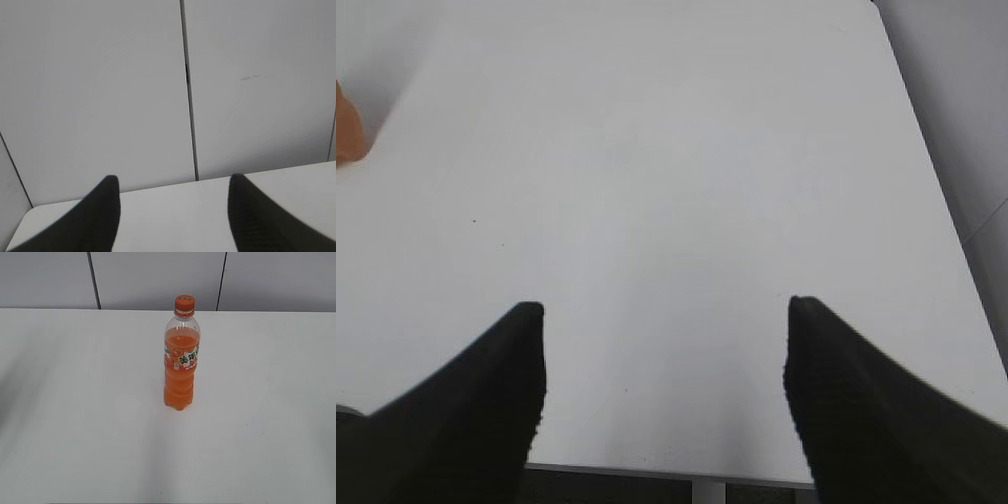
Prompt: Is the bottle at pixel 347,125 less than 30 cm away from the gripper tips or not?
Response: No.

